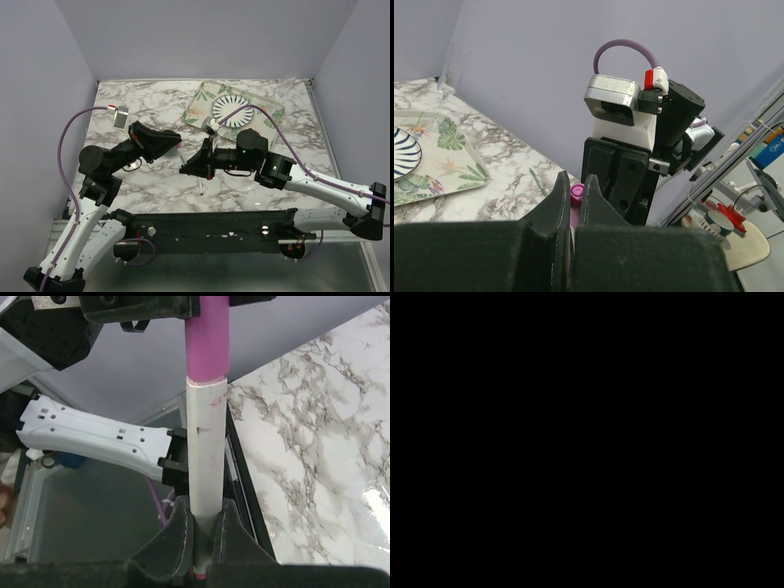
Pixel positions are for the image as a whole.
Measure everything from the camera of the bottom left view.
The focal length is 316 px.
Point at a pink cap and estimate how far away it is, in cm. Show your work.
Pixel: (206, 343)
Edge pixels: (185, 327), (229, 327)
Apparent size = 229 - 185 = 44 px
Real size ≈ 1.2 cm
Distance from the camera = focal length × real size / apparent size = 316 × 1.2 / 44 = 8.6 cm
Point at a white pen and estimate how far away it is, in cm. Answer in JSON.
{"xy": [205, 446], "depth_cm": 10.4}
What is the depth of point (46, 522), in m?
0.716
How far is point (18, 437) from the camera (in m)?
0.407
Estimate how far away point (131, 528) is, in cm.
59.1
